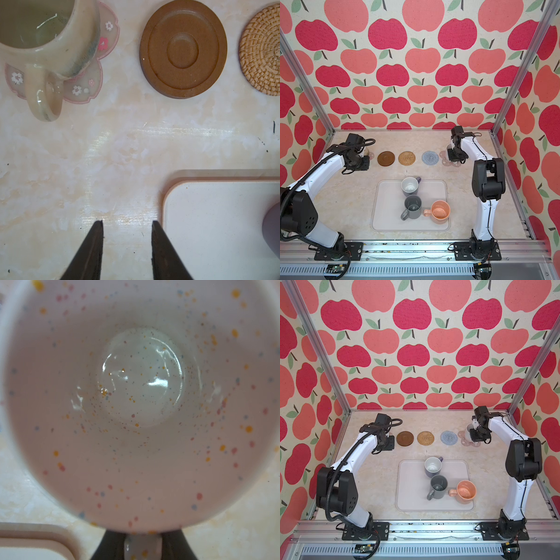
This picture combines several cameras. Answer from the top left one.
I'm trying to aim at the dark brown disc @ (182,48) — tell me the sideways and up/down shift.
A) left: 0.073 m, up: 0.086 m
B) right: 0.073 m, down: 0.086 m
C) left: 0.073 m, down: 0.086 m
D) right: 0.073 m, up: 0.086 m
D)
Which side of the fingers is the tray @ (212,219) on, and how far over?
A) right: 0.123 m
B) left: 0.123 m
A)
